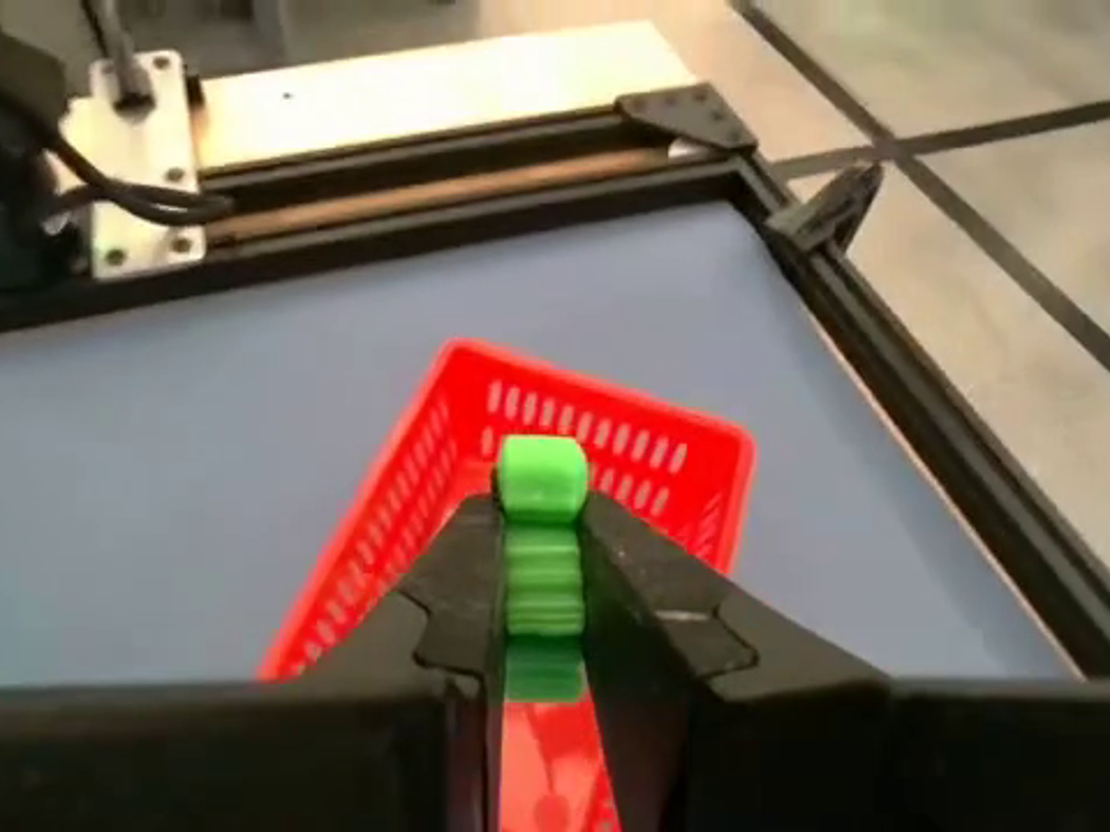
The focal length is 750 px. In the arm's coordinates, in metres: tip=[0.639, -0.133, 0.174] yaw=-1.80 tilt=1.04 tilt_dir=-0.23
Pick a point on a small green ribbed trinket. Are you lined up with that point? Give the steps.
Small green ribbed trinket: at (537, 537)
Spot straight below the gripper: (532, 543)
Error right in the image: about -0.001 m
Error up in the image: about -0.005 m
Image right, in the arm's axes = (cos(yaw), sin(yaw)) = (cos(-1.80), sin(-1.80)) = (-0.227, -0.974)
Image up, in the arm's axes = (-sin(yaw), cos(yaw)) = (0.974, -0.227)
Move = error right * image right + error up * image up = -0.001 * (-0.227, -0.974) + (-0.005) * (0.974, -0.227) = (-0.005, 0.002) m
Target = tip + move = (0.639, -0.133) + (-0.005, 0.002) = (0.634, -0.131) m
Distance to move = sqrt((-0.005)^2 + 0.002^2) = 0.005 m
Lined up (within 0.02 m)? 0.005 < 0.02, so yes
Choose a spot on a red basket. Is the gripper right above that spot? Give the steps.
Red basket: at (616, 463)
Spot straight below the gripper: (532, 543)
Error right in the image: about 0.048 m
Error up in the image: about 0.108 m
Image right, in the arm's axes = (cos(yaw), sin(yaw)) = (cos(-1.80), sin(-1.80)) = (-0.227, -0.974)
Image up, in the arm's axes = (-sin(yaw), cos(yaw)) = (0.974, -0.227)
Move = error right * image right + error up * image up = 0.048 * (-0.227, -0.974) + 0.108 * (0.974, -0.227) = (0.094, -0.071) m
Target = tip + move = (0.639, -0.133) + (0.094, -0.071) = (0.733, -0.204) m
Distance to move = sqrt(0.094^2 + (-0.071)^2) = 0.118 m
Lined up (within 0.02 m)? 0.118 >= 0.02, so no
